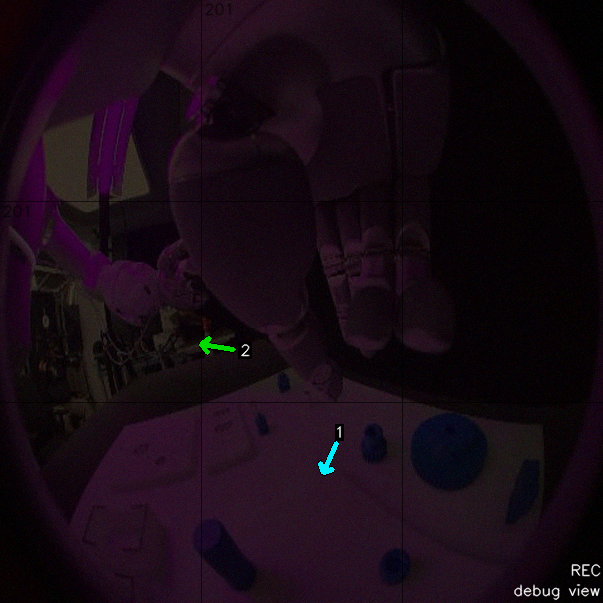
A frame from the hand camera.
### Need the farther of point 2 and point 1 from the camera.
Point 2.

